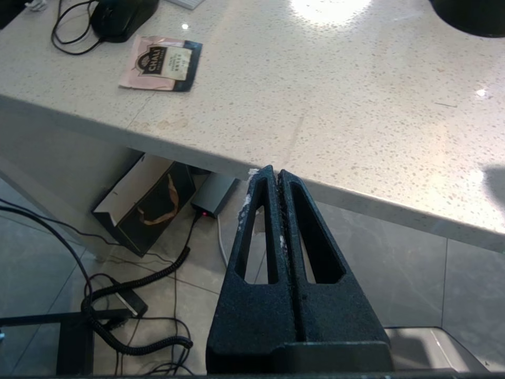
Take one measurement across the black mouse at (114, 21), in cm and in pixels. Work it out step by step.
True span ≈ 7.2 cm
Endpoints: (90, 21), (145, 21)
Span in the image = 145 − 90 = 55 px
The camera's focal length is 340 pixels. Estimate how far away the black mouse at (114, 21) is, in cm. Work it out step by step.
Distance from the camera = focal length × true span ÷ span in the image = 340 × 7.2 ÷ 55 = 44.5 cm
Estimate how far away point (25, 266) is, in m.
1.18
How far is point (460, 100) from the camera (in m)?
0.41
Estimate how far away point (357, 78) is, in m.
0.42
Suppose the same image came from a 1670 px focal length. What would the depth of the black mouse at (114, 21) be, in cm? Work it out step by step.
Distance from the camera = focal length × true span ÷ span in the image = 1670 × 7.2 ÷ 55 = 218.6 cm
